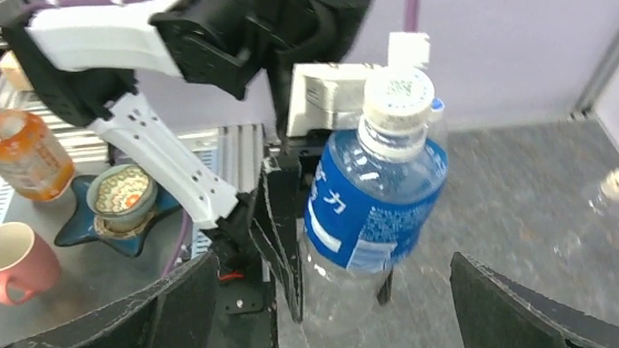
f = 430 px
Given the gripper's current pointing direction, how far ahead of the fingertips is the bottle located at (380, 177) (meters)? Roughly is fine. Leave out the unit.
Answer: 0.06
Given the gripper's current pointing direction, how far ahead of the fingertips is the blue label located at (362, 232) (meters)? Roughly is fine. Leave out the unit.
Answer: 0.05
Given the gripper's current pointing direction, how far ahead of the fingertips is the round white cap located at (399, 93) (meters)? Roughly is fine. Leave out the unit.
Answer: 0.07
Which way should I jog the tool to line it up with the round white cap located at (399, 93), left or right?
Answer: right
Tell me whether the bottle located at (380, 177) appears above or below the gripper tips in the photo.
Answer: Above.
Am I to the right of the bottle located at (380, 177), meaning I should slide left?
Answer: No.
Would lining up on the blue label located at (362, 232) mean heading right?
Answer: Yes.
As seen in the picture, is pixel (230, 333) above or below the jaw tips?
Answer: Below.
